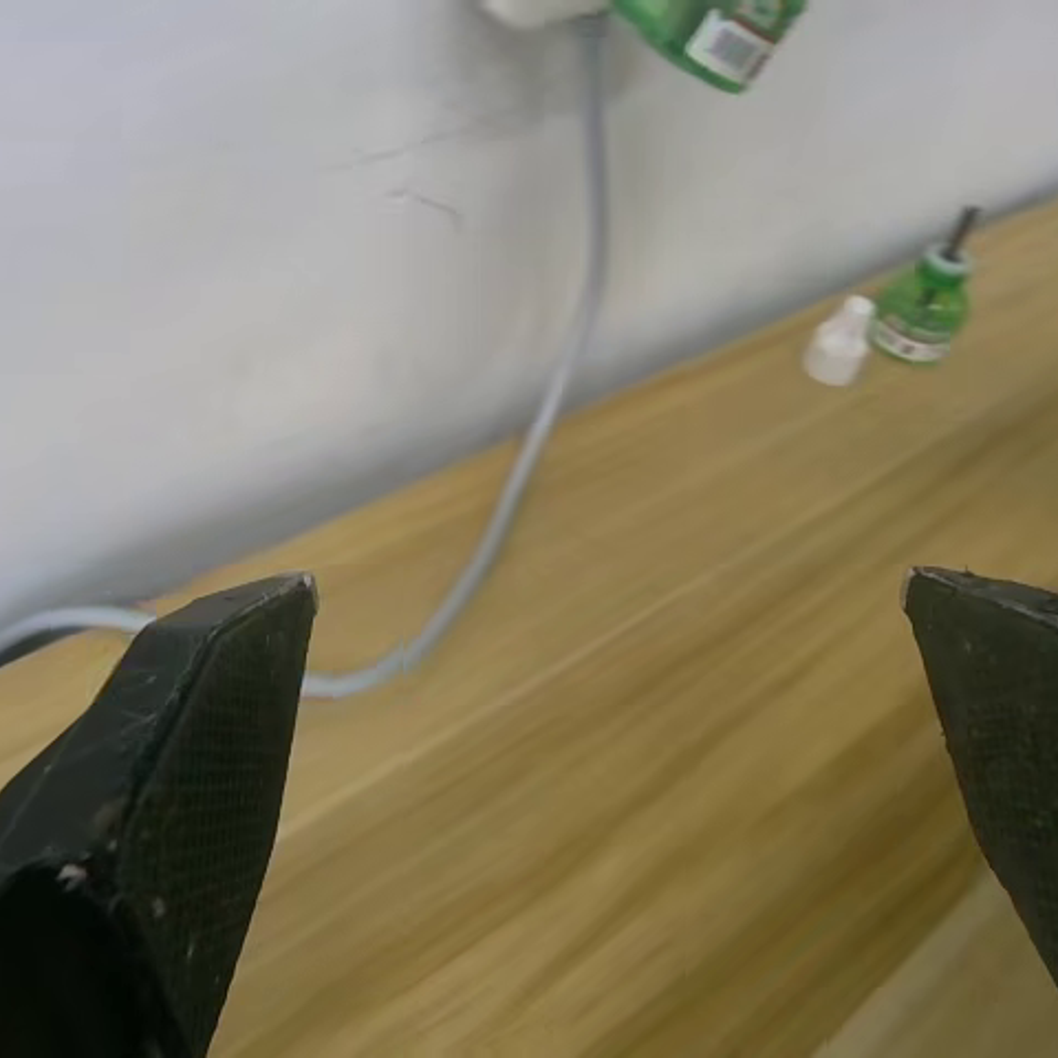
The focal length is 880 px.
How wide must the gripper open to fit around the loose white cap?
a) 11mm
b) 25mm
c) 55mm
b
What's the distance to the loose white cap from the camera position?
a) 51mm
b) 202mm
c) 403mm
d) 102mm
c
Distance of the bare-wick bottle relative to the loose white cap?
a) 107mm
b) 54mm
b
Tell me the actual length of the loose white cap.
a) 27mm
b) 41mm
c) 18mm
b
